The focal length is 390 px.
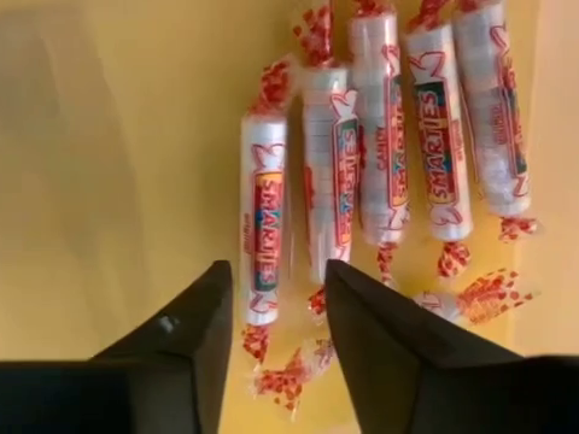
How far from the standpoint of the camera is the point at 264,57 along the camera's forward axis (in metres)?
0.104

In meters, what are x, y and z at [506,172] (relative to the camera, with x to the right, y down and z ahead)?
(0.064, -0.013, 0.122)

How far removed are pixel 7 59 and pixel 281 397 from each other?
0.433ft

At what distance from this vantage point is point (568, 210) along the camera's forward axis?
0.144 meters

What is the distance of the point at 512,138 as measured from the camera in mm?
117

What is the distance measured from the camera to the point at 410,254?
0.434ft

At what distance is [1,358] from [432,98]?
153 mm

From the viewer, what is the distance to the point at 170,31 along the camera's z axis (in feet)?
0.317

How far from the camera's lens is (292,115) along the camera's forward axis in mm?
108

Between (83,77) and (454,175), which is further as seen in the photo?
(454,175)

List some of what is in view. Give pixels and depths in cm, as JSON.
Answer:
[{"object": "yellow tray", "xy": [48, 181], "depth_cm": 10.2}, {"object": "candy rolls", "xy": [438, 122], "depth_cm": 11.2}]

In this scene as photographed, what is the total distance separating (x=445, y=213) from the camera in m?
0.124

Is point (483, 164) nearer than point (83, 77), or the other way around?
point (83, 77)

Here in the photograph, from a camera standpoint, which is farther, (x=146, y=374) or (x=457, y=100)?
(x=457, y=100)

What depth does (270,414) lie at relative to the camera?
15.3 cm

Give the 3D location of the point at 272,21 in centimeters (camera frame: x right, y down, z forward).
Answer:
(-0.5, -5.1, 10.1)

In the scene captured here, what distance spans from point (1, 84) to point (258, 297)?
3.53 inches

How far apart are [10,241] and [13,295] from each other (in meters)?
0.019
